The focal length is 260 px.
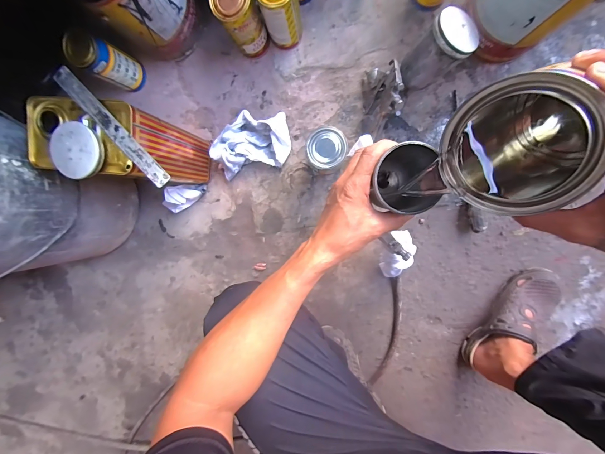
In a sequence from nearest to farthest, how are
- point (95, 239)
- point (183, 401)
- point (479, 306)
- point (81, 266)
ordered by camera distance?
1. point (183, 401)
2. point (95, 239)
3. point (479, 306)
4. point (81, 266)

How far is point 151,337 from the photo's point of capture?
69.3 centimetres

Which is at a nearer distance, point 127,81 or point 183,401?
point 183,401

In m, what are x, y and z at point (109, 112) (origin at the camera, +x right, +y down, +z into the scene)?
(-0.281, -0.166, 0.375)

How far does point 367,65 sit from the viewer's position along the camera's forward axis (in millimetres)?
555

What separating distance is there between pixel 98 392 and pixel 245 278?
588mm

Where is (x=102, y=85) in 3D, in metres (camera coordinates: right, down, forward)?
(-0.462, -0.325, 0.594)

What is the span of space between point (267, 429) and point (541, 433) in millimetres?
768

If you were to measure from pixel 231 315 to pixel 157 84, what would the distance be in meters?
0.603

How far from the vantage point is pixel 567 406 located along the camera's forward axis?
41.3cm

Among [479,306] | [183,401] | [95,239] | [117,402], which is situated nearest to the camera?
[183,401]

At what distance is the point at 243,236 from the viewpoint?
0.631 m

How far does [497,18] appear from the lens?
1.425 feet

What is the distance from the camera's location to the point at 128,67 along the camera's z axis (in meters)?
0.570

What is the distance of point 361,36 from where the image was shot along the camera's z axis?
1.814ft

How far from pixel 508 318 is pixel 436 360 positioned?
19.7 centimetres

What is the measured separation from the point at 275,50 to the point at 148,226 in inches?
20.09

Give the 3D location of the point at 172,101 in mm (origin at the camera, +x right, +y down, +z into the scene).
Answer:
(-313, -302, 620)

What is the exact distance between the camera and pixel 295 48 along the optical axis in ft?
1.845

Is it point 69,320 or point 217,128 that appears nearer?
point 217,128

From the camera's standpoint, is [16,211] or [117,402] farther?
[117,402]

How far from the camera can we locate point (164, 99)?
2.039 feet

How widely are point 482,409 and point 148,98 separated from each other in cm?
113.7
